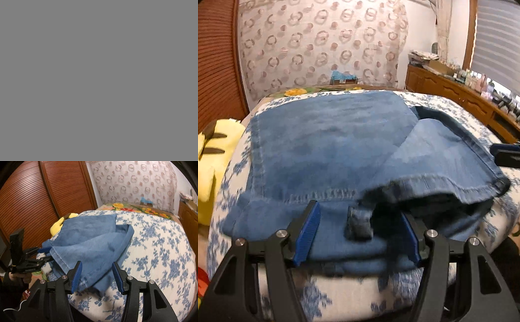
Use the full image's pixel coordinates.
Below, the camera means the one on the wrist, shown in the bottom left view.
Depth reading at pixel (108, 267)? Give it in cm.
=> 14.4 cm
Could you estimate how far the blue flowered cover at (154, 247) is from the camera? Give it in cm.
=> 18.8 cm
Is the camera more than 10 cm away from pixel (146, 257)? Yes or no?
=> Yes
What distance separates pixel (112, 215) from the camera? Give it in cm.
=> 26.9 cm
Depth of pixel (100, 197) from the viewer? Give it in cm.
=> 203.4 cm
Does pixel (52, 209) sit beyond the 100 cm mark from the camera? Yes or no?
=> No
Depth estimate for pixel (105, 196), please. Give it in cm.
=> 191.3 cm
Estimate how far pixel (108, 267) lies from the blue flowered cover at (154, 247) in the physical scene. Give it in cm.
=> 16.8 cm
